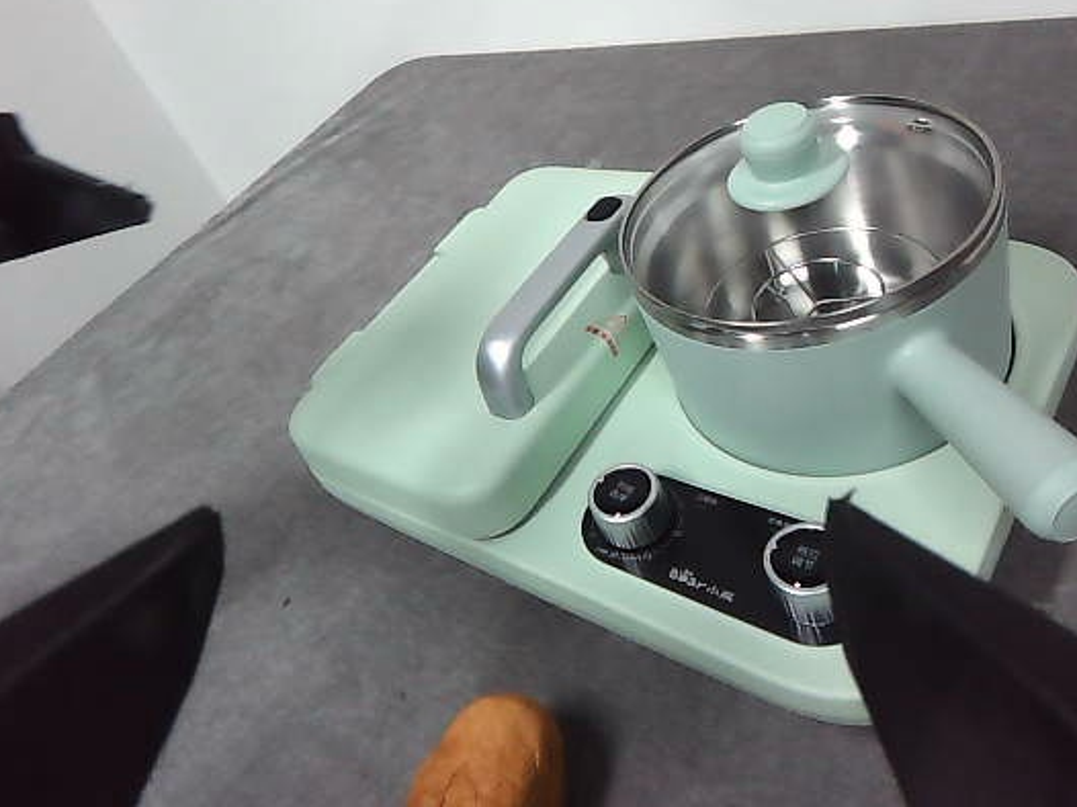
The real width of the mint-green knob is roughly 4.1 cm.
Measured end to end, the lid seen at (822, 218) is approximately 15.2 cm.
The distance between the lens and the lid seen at (822, 218) is 38.5 cm.
